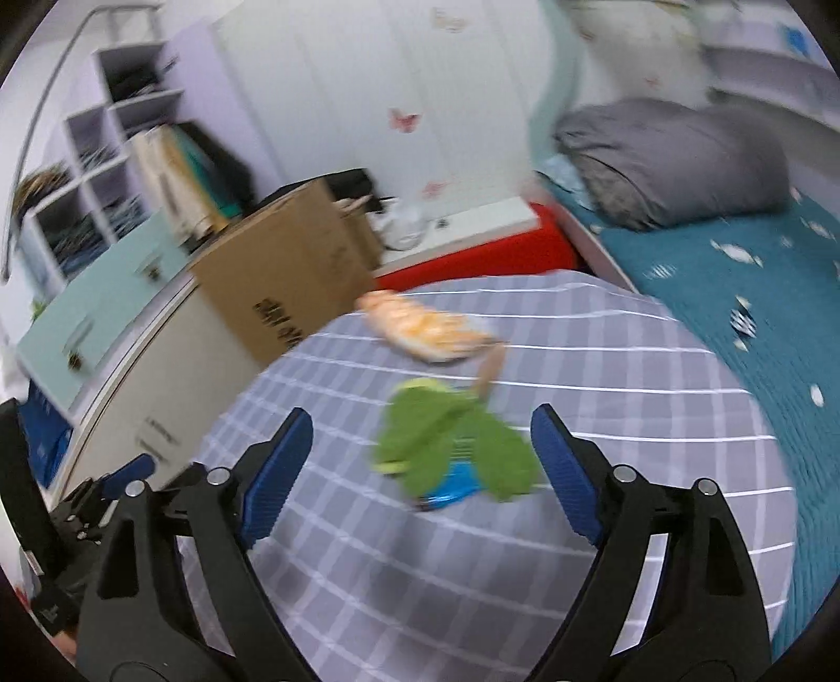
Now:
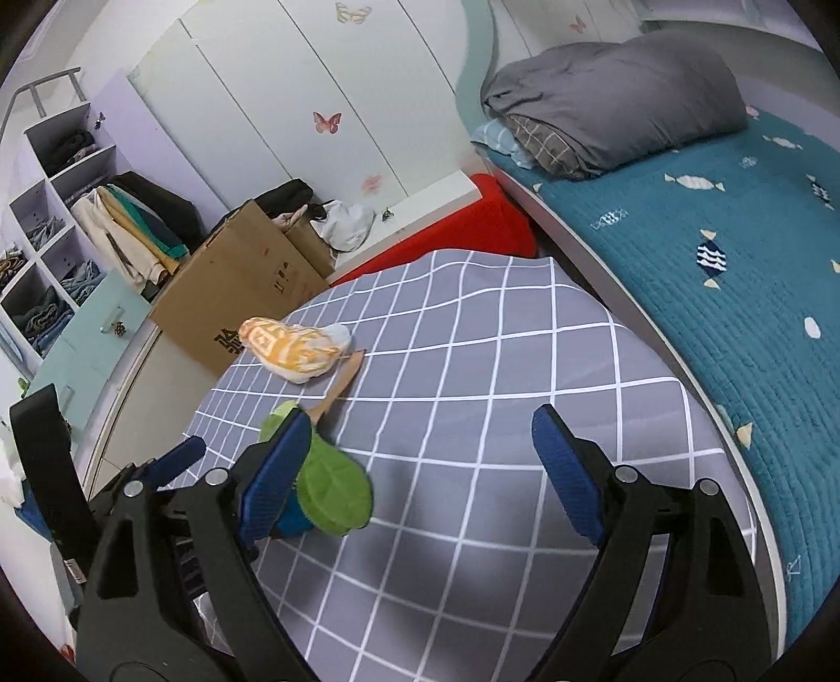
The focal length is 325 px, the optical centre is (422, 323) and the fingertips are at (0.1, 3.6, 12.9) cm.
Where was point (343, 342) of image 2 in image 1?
[490, 331]
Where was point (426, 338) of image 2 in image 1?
[566, 340]
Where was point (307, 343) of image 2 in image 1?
[456, 326]
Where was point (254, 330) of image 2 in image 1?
[387, 303]
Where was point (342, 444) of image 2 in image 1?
[507, 421]
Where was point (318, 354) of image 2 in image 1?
[467, 338]
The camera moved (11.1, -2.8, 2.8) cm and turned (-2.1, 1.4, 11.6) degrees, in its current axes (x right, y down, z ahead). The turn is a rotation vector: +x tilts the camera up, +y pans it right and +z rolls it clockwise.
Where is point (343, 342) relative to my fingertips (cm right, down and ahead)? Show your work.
Same point in image 1: (490, 331)
Lens distortion: small
Corrected for the turn = (490, 331) rotated by (2.1, -1.4, -11.6) degrees = (481, 306)
Parallax in x = 481 - 343 = 138 px
Pixels from centre = 481 - 422 = 59 px
Depth = (focal length · move right - pixels from centre · move ahead) / parallax = (325 · 11.1 - 59 · 2.8) / 138 = (3607.5 - 165.2) / 138 = 3442.3 / 138 = 24.9 cm
Right of the camera ≈ -6.2 cm
Down from the camera ≈ 1.5 cm
From the fingertips = (right, down, depth) - fingertips = (-6.2, 1.5, 24.9) - (0.1, 3.6, 12.9) = (-6.3, -2.1, 12.0) cm
Is that point where the fingertips would close? no
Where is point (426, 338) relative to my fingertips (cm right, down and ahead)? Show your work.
Same point in image 1: (566, 340)
Lens distortion: too large to triangulate
Depth ≈ 22.4 cm
Right of the camera = (x - centre x) · depth / focal length = (426 - 422) · 22.4 / 325 = 0.3 cm
Down from the camera = (y - centre y) · depth / focal length = (338 - 323) · 22.4 / 325 = 1.0 cm
From the fingertips = (right, down, depth) - fingertips = (0.3, 1.0, 22.4) - (0.1, 3.6, 12.9) = (0.2, -2.6, 9.5) cm
Is that point where the fingertips would close? no
